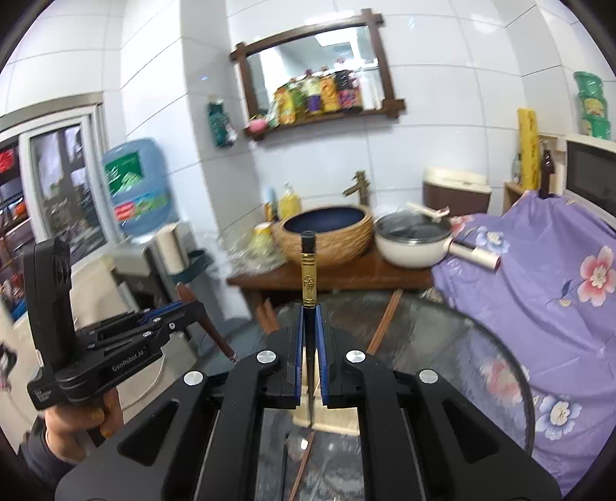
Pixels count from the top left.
* **viewer distance to the point at (x=480, y=229):** 0.63 meters
* **lens-to-point at (x=457, y=369) distance:** 0.37 meters
* **the point at (x=293, y=208) depth:** 1.16 meters
* **the point at (x=209, y=259) distance from the point at (x=457, y=369):** 0.96 meters
* **the point at (x=360, y=156) depth (from camera):** 1.02 meters
* **greater camera distance (the point at (x=209, y=259), the point at (x=366, y=230)):** the point at (x=209, y=259)
* **real distance the point at (x=360, y=156) to the point at (x=480, y=229):** 0.63 meters
